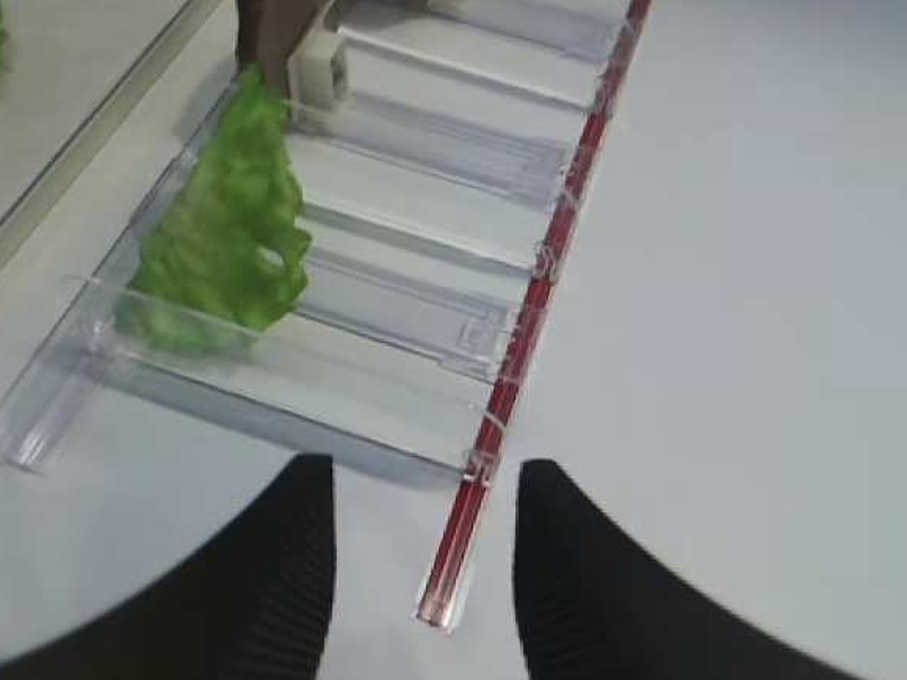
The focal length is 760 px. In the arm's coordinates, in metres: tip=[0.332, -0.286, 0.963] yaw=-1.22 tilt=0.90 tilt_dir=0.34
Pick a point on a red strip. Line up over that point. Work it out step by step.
Red strip: at (467, 511)
Where the gripper would land: (419, 648)
Error right in the picture ≈ 0.018 m
Error up in the picture ≈ 0.049 m
Picture right, in the arm's axes = (cos(yaw), sin(yaw)) = (cos(-1.22), sin(-1.22)) = (0.344, -0.939)
Picture up, in the arm's axes = (-sin(yaw), cos(yaw)) = (0.939, 0.344)
Move = error right · picture right + error up · picture up = 0.018 · (0.344, -0.939) + 0.049 · (0.939, 0.344) = (0.052, 0.000) m
Target = tip + move = (0.332, -0.286) + (0.052, 0.000) = (0.384, -0.286) m
Distance to move = √(0.052² + 0.000²) = 0.052 m
Lined up to begin with (within 0.02 m)? 0.052 ≥ 0.02, so no
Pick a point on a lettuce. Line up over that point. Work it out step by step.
Lettuce: at (223, 256)
Where the gripper would land: (419, 648)
Error right in the picture ≈ -0.077 m
Error up in the picture ≈ 0.133 m
Picture right, in the arm's axes = (cos(yaw), sin(yaw)) = (cos(-1.22), sin(-1.22)) = (0.344, -0.939)
Picture up, in the arm's axes = (-sin(yaw), cos(yaw)) = (0.939, 0.344)
Move = error right · picture right + error up · picture up = -0.077 · (0.344, -0.939) + 0.133 · (0.939, 0.344) = (0.098, 0.118) m
Target = tip + move = (0.332, -0.286) + (0.098, 0.118) = (0.430, -0.168) m
Distance to move = √(0.098² + 0.118²) = 0.153 m
Lined up to begin with (within 0.02 m)? 0.153 ≥ 0.02, so no
